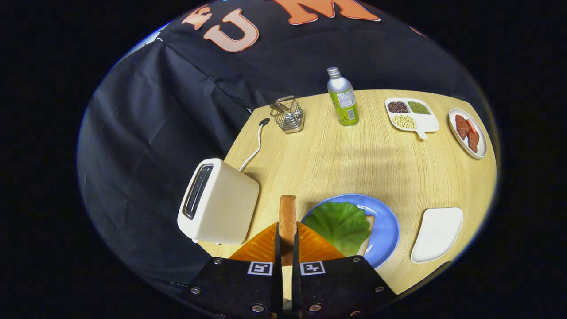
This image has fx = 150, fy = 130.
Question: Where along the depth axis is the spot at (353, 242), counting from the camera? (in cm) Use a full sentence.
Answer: The estimated depth of the spot at (353, 242) from the camera is 20.6 cm.

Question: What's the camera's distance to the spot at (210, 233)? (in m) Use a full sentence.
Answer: The depth of the spot at (210, 233) is 0.247 m.

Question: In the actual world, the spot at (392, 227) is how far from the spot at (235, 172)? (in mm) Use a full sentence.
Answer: The vector from the spot at (392, 227) to the spot at (235, 172) has a length of 363 mm.

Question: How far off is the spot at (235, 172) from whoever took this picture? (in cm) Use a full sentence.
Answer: From where the picture was taken, the spot at (235, 172) is about 33.4 cm away.

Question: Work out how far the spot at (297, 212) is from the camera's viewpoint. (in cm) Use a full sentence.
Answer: Looking through the camera, the spot at (297, 212) is about 32.6 cm away.

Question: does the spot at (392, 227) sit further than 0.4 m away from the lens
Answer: No

